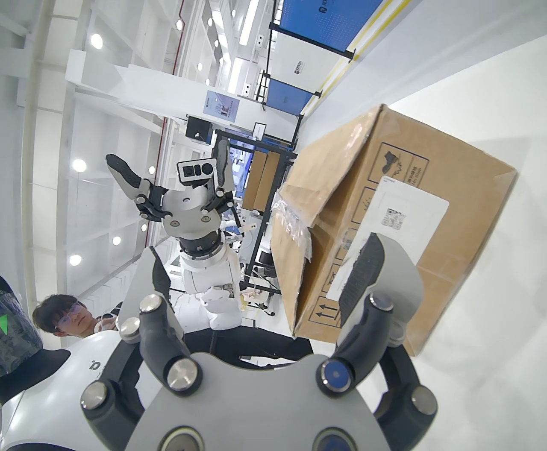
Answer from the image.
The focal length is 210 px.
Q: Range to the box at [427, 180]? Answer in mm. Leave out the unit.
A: 184
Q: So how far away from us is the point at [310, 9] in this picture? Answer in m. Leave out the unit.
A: 2.172
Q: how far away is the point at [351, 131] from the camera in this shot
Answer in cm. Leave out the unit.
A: 20.4
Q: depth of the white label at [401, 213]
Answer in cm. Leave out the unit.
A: 19.3
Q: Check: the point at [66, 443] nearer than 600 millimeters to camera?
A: yes
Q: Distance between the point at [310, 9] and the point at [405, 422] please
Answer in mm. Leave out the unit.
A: 3372
